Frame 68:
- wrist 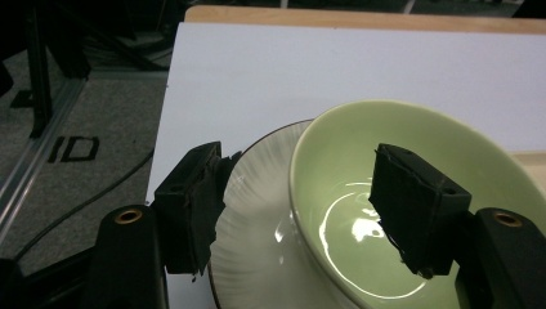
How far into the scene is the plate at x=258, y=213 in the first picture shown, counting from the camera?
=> ~182 millimeters.
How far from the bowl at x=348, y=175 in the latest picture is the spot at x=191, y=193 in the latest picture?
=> ~136 millimeters.
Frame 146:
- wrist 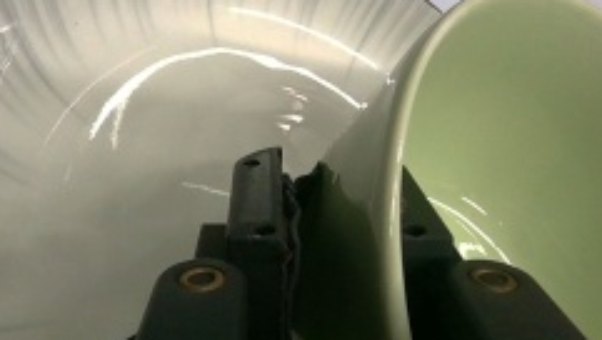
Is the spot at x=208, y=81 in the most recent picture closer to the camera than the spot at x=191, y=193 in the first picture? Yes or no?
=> No.
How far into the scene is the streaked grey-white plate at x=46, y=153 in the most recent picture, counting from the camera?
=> ~112 millimeters.
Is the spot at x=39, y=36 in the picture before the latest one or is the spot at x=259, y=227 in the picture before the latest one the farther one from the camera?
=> The spot at x=39, y=36 in the picture before the latest one.
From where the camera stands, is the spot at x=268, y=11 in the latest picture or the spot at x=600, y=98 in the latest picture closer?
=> The spot at x=600, y=98 in the latest picture.
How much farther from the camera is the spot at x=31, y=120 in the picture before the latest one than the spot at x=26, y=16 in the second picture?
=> 938 millimeters.
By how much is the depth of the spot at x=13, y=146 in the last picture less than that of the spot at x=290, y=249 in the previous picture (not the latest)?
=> 70 millimeters.
